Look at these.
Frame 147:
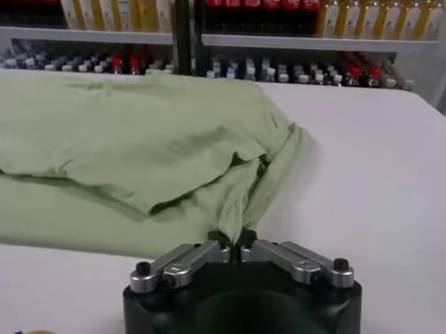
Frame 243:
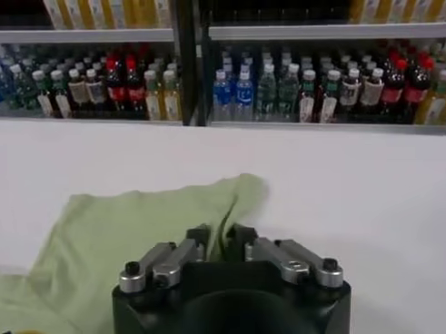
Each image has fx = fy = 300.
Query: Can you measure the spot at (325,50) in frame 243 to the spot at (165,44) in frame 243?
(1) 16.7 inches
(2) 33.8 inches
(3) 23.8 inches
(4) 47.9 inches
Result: 3
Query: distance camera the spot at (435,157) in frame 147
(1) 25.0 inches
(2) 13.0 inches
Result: 2
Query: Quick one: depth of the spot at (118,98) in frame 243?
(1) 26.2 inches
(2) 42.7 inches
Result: 2
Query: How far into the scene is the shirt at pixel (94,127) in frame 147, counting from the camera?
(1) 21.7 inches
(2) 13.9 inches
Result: 2
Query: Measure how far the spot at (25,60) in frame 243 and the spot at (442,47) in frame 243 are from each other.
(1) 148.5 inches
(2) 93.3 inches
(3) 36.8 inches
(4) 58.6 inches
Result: 4
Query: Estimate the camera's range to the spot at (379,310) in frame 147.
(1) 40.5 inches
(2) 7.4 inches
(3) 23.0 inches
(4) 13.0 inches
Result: 2
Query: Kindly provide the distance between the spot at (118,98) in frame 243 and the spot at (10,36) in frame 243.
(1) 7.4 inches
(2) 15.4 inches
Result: 2
